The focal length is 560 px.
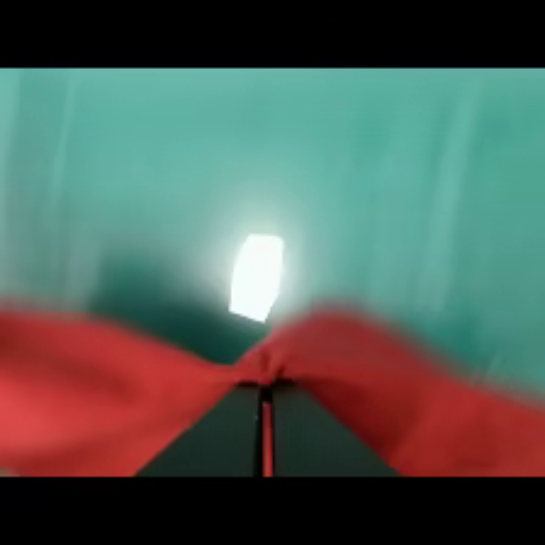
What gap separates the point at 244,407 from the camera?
0.14m

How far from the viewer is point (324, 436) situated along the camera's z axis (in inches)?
4.70

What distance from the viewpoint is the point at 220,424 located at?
126mm

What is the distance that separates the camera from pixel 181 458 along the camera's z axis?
110 millimetres

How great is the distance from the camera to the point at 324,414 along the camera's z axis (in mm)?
132

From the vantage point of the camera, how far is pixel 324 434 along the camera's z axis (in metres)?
0.12

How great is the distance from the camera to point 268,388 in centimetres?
15.1
